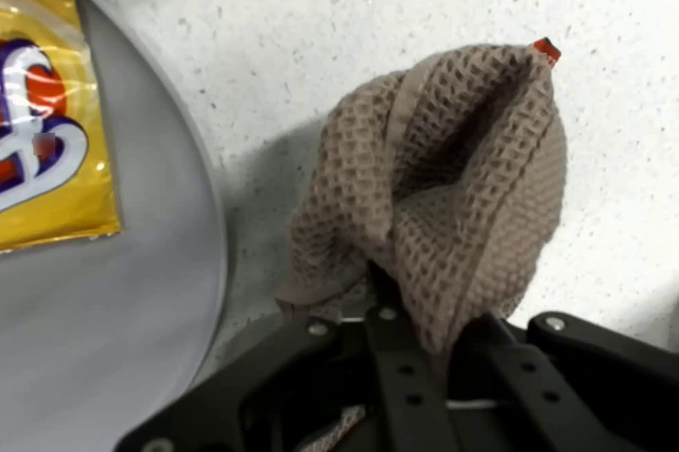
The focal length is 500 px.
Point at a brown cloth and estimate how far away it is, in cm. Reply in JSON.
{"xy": [484, 205], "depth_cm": 11.7}
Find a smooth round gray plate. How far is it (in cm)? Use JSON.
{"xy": [164, 307], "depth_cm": 21.9}
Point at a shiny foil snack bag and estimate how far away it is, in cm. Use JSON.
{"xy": [8, 156], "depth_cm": 15.7}
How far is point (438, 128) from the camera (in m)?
0.135
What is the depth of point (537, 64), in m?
0.121
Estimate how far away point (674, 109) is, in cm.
27.4
